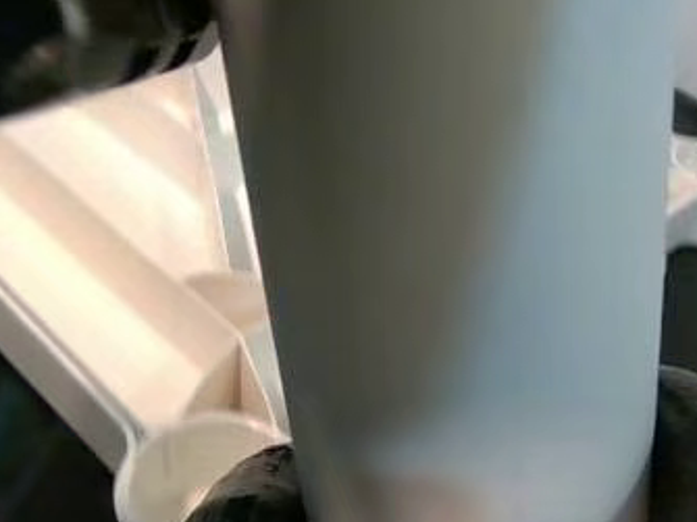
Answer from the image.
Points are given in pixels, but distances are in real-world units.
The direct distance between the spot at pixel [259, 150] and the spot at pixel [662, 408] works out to 2 in.
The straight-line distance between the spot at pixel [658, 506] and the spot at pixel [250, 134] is 2 in.
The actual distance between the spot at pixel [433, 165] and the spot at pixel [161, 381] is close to 11 in.
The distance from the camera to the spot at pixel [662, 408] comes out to 3 in.
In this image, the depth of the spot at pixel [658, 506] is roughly 3 in.
